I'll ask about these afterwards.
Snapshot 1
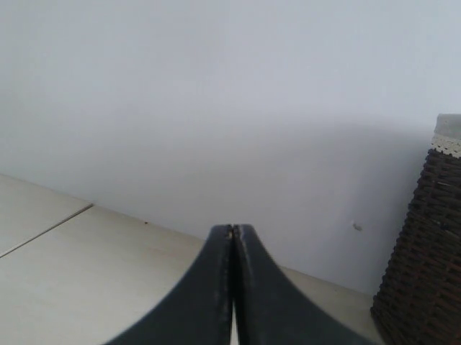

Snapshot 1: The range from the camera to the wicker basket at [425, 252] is 0.505m.
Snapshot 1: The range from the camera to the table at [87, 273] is 0.524m.
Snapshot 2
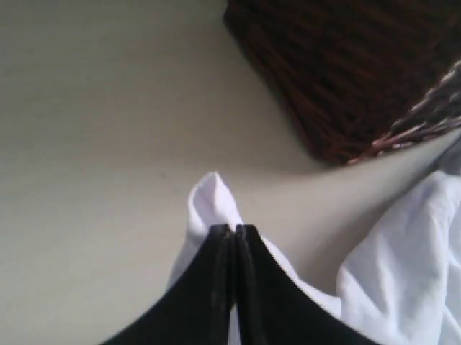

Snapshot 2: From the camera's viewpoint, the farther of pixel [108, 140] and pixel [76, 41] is pixel [76, 41].
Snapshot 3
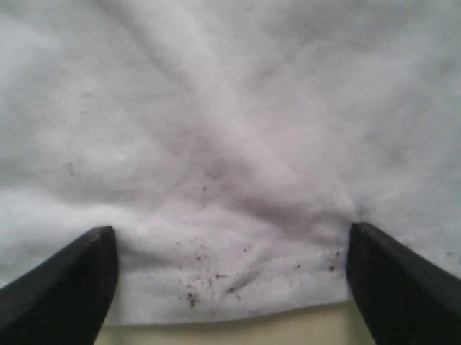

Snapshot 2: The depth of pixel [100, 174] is 0.265m.
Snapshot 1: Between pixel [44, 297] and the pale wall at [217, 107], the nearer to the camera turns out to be pixel [44, 297].
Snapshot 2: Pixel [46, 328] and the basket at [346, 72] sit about 0.260m from each other.
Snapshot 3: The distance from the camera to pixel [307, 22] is 0.110m.
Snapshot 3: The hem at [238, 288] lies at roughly 0.121m from the camera.
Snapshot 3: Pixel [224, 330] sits 0.126m from the camera.
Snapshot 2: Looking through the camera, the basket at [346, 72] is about 0.270m away.
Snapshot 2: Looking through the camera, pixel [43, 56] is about 0.314m away.
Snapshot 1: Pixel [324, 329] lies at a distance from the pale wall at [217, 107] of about 0.605m.
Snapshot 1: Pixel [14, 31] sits 0.689m from the camera.
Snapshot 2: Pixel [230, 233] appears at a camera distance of 0.107m.
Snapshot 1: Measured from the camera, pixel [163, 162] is 0.700m away.
